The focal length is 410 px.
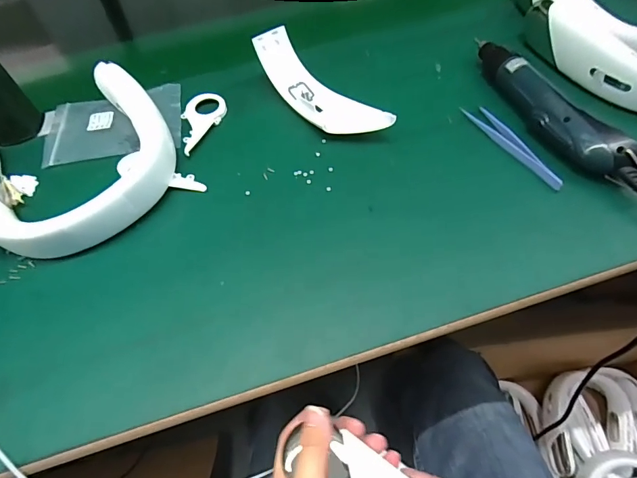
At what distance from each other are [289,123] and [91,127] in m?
0.225

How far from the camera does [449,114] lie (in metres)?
0.434

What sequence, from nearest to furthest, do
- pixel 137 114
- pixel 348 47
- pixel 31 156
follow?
pixel 137 114
pixel 31 156
pixel 348 47

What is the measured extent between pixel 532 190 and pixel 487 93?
0.451 feet

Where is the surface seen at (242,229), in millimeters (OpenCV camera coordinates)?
(-70, -8, 371)

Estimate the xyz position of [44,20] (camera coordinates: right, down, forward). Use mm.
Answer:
(-784, -623, 1143)

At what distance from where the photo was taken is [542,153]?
1.303 ft

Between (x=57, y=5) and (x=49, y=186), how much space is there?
1035 millimetres

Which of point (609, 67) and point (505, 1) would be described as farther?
point (505, 1)

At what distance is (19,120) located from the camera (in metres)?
0.431

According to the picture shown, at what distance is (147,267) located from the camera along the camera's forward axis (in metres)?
0.365

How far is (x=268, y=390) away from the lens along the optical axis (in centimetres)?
29.6

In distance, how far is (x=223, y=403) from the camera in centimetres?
28.9

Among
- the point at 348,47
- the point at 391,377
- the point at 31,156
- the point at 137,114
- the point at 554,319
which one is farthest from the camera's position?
the point at 554,319

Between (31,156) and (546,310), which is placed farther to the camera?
(546,310)

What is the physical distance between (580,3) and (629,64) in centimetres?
9.8

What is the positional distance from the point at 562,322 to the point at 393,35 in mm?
934

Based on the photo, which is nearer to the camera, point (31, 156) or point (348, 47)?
point (31, 156)

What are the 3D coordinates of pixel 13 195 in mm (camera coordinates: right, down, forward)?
(-306, -44, 401)

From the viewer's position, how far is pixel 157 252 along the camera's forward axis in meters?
0.372

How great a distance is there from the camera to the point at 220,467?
0.695 meters

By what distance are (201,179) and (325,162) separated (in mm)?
125

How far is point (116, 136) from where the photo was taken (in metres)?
0.449
